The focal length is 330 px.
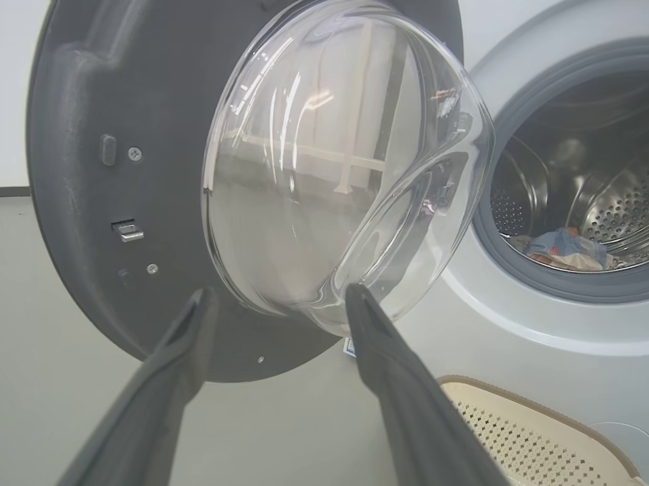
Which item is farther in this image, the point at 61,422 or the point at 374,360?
the point at 61,422

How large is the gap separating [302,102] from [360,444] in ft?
1.874

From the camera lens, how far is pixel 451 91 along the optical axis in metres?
0.314

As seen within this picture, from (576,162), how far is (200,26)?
83.7 centimetres

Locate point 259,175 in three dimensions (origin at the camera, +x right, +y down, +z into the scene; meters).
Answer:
(-0.046, -0.048, 0.232)

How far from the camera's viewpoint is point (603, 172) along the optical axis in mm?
736

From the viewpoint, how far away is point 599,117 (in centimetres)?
71.0

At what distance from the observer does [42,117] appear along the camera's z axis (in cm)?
15.1

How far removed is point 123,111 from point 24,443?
616 millimetres

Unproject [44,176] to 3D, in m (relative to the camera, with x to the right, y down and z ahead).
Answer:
(-0.147, -0.036, 0.158)

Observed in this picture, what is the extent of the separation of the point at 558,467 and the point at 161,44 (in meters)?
0.750

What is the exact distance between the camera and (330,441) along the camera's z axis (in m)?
0.564

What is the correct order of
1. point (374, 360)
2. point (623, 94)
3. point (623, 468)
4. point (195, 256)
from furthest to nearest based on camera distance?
1. point (623, 94)
2. point (623, 468)
3. point (195, 256)
4. point (374, 360)

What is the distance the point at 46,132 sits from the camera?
0.153m

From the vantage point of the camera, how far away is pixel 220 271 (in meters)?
0.255

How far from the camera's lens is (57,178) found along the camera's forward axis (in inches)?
6.26

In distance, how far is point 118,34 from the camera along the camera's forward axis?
0.157m

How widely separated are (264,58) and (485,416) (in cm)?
63.0

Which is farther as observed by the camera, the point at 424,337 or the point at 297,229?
the point at 424,337

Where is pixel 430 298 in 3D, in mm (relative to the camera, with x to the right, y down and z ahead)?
(186, 98, 592)

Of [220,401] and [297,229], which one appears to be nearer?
[297,229]

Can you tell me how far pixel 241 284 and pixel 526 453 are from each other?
1.934 feet

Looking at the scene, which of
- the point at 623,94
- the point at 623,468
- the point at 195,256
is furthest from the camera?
the point at 623,94
